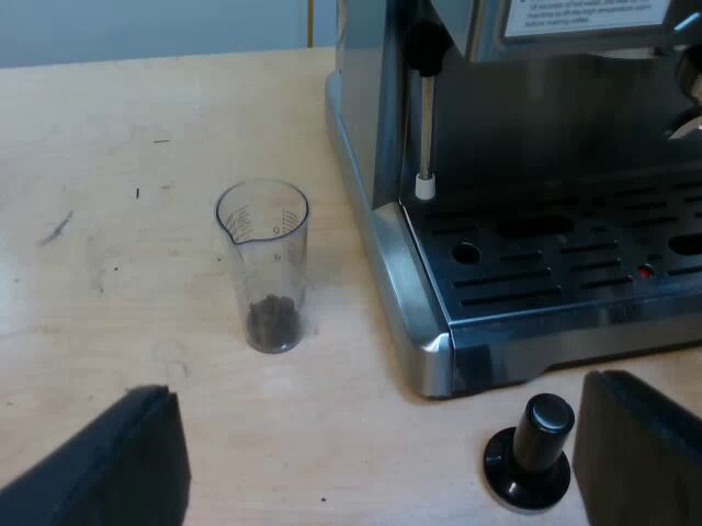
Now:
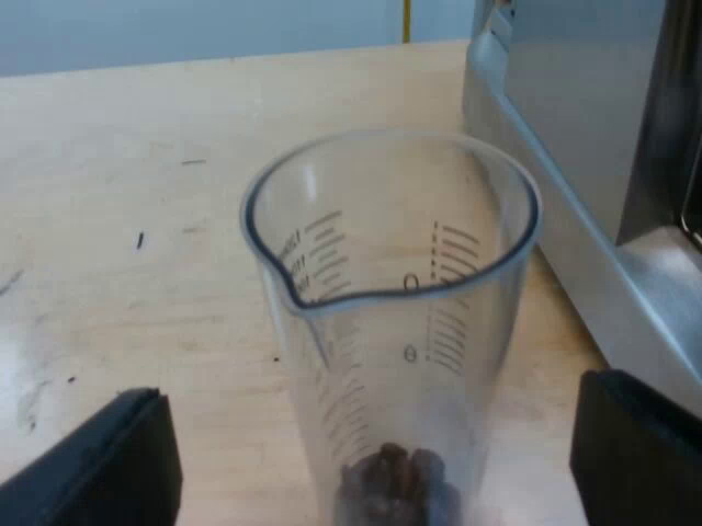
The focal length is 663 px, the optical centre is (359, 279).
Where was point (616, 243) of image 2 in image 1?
[372, 209]
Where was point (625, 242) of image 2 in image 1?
[375, 208]
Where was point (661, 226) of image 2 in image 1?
[391, 201]
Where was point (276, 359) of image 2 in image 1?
[219, 259]
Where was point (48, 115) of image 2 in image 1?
[57, 101]
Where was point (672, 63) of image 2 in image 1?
[384, 140]
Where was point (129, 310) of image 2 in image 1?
[139, 234]
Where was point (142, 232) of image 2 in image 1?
[137, 188]
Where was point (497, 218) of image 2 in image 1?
[300, 212]
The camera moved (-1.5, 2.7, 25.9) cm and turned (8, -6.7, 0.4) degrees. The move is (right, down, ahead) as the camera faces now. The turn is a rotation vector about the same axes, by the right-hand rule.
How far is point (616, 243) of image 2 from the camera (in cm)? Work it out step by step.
In image 1: (372, 209)
Lens distortion: small
With the camera's turn undone = (372, 209) rotated by (-8, 6.7, -0.4) degrees = (450, 301)
Parallax in x = 450 − 616 = -166 px
Pixels from centre = 450 − 359 = 91 px
Depth = (focal length × move right − pixels from centre × move ahead) / parallax = (663 × (-1.5) − 91 × 25.9) / (-166) = (-994.5 − 2356.9) / (-166) = -3351.4 / (-166) = 20.2 cm
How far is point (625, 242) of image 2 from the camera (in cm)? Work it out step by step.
In image 1: (375, 208)
Lens distortion: small
With the camera's turn undone = (375, 208) rotated by (-8, 6.7, -0.4) degrees = (453, 300)
Parallax in x = 453 − 625 = -172 px
Pixels from centre = 453 − 359 = 94 px
Depth = (focal length × move right − pixels from centre × move ahead) / parallax = (663 × (-1.5) − 94 × 25.9) / (-172) = (-994.5 − 2434.6) / (-172) = -3429.1 / (-172) = 19.9 cm
